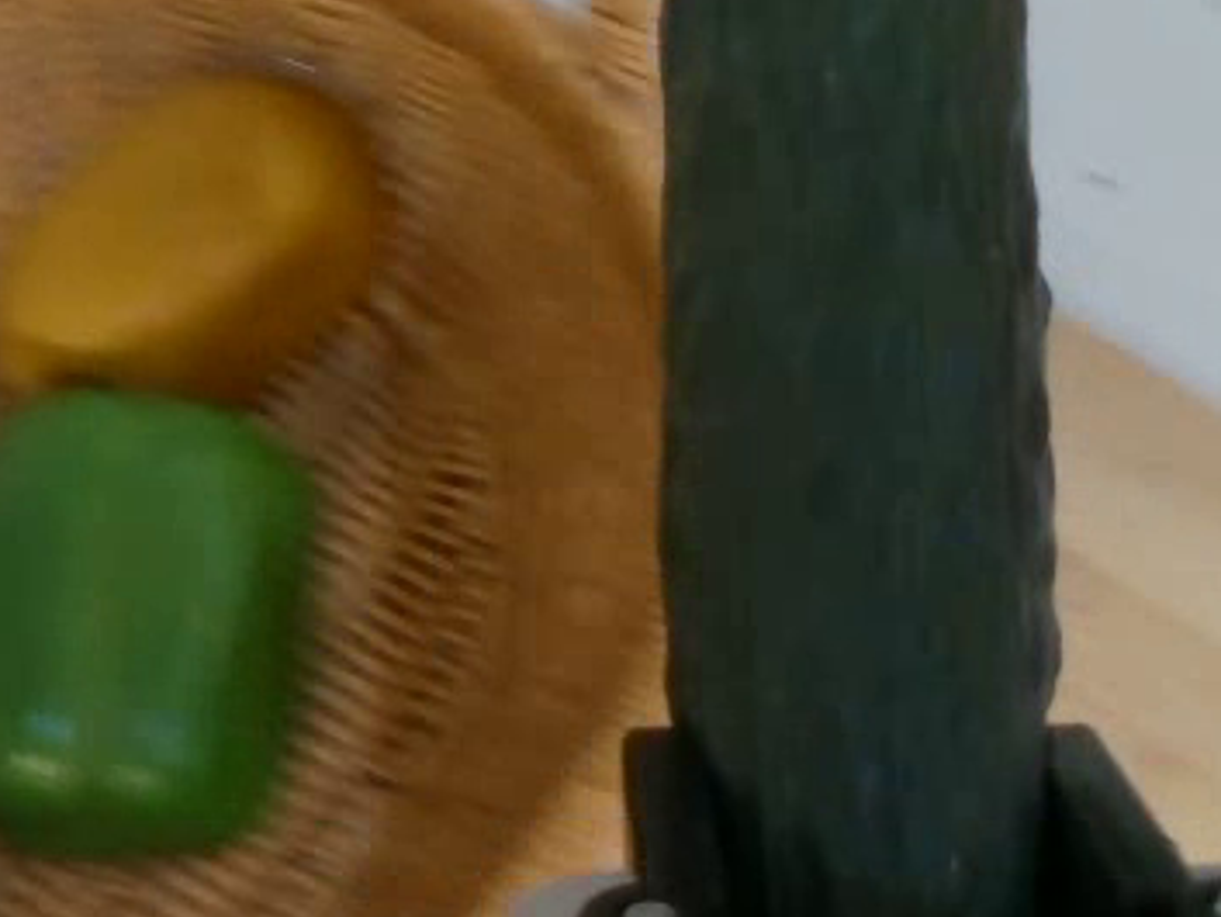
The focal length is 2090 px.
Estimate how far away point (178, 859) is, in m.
0.40
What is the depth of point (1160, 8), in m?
0.51
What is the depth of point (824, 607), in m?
0.15
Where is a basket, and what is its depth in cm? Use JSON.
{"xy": [517, 178], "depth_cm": 41.2}
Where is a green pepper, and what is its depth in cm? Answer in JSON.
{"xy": [119, 624], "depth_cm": 36.4}
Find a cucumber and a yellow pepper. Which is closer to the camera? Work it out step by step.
Cucumber: at (845, 282), depth ≈ 15.1 cm
Yellow pepper: at (188, 230), depth ≈ 40.2 cm
Comparison: 15.1 < 40.2
Answer: cucumber
